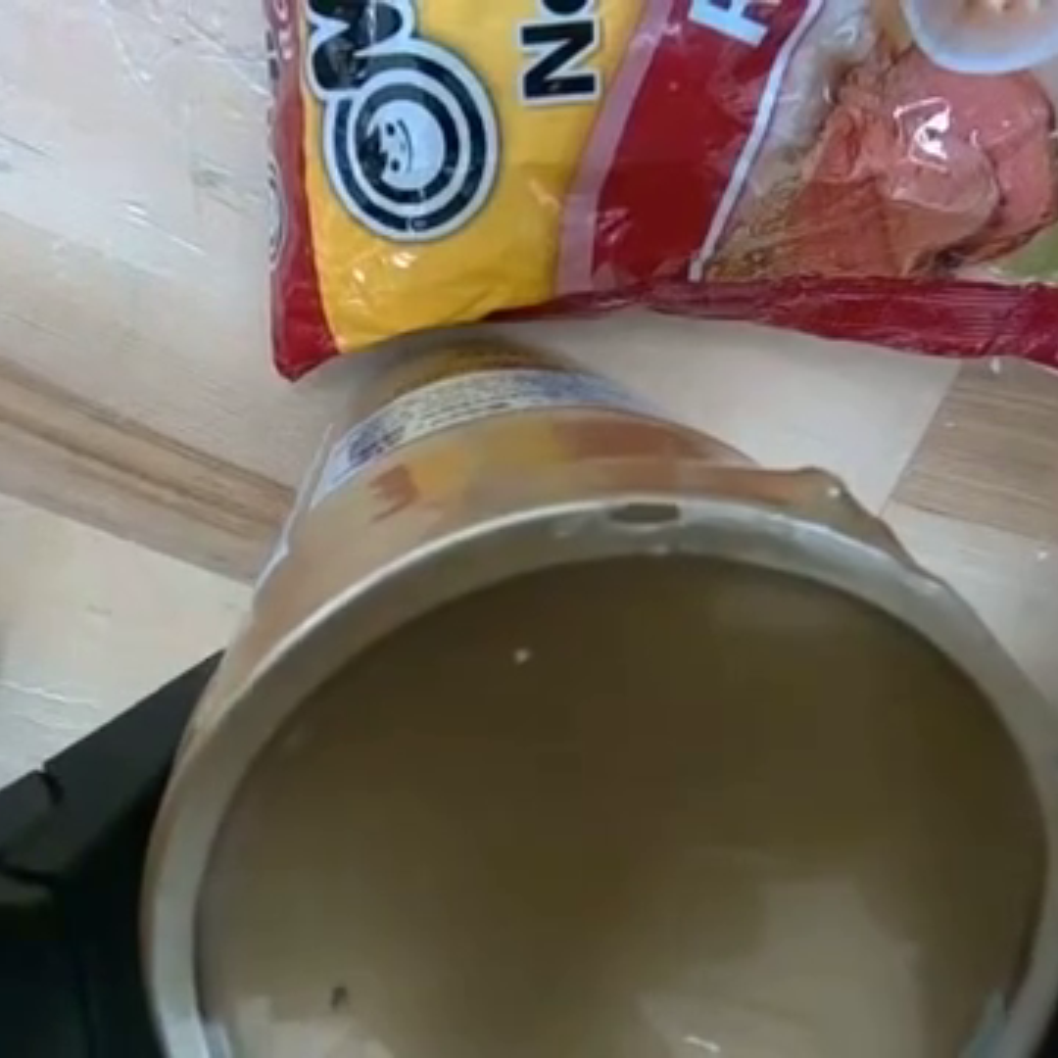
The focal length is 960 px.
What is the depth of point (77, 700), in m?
0.17
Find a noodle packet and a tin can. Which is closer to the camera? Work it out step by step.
Noodle packet: at (824, 166), depth: about 11.3 cm
Tin can: at (627, 797), depth: about 6.4 cm
Comparison: 6.4 < 11.3
Closer to the camera: tin can
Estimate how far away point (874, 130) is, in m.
0.11
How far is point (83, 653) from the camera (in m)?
0.17
